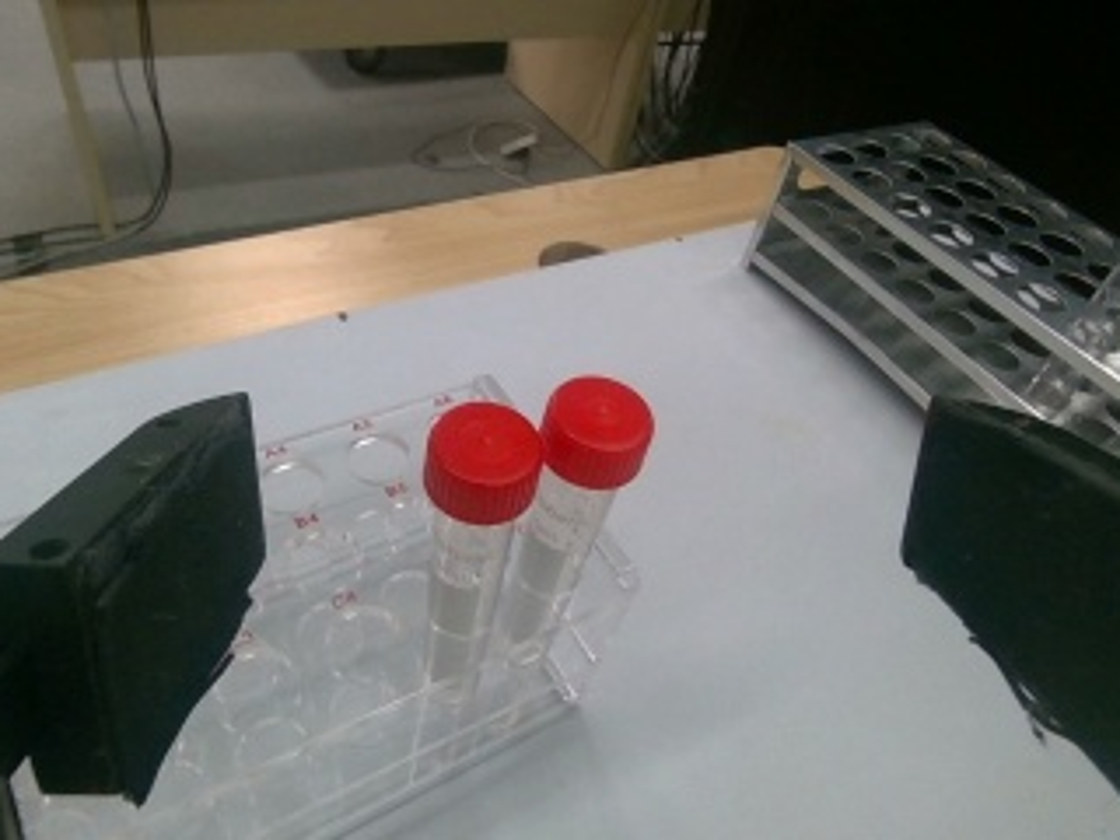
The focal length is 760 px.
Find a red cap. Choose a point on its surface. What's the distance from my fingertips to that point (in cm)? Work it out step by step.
Where the fingertips would meet: at (570, 433), depth ~ 11.2 cm
Red cap: at (484, 453), depth ~ 13.3 cm
Ahead = object depth - fingertip depth = 13.3 - 11.2 = 2.1 cm
Right of the fingertips ~ -1.3 cm
Down from the fingertips ~ 0.4 cm
Straight-line distance = sqrt(ahead**2 + right**2 + down**2) = sqrt(2.1**2 + (-1.3)**2 + 0.4**2) = 2.5 cm
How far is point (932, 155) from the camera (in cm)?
37.9
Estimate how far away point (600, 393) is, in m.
0.148
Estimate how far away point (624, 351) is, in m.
0.357
